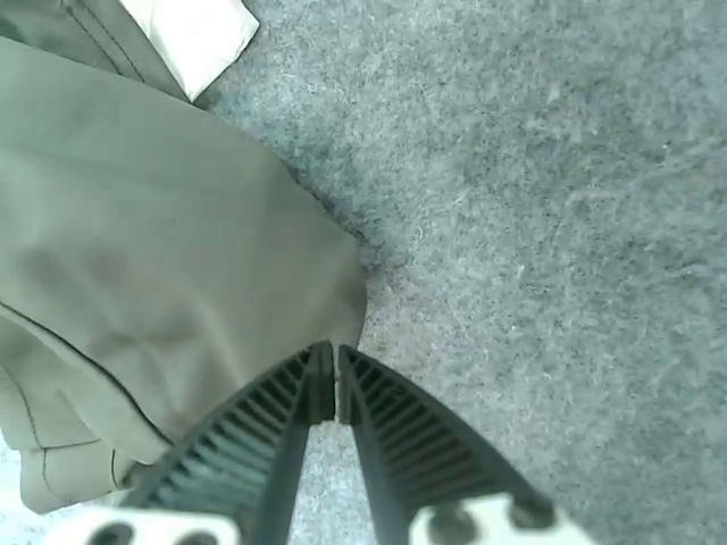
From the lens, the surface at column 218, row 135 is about 0.16 m away.
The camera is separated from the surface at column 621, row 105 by 0.18 m.
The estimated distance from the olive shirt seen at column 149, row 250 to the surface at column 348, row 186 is 0.08 m.
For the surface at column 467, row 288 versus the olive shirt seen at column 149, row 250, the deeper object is the surface at column 467, row 288.
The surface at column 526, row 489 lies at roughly 0.08 m from the camera.
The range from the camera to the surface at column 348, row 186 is 0.19 m.
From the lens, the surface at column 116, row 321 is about 0.15 m away.
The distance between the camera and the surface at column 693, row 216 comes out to 0.19 m.
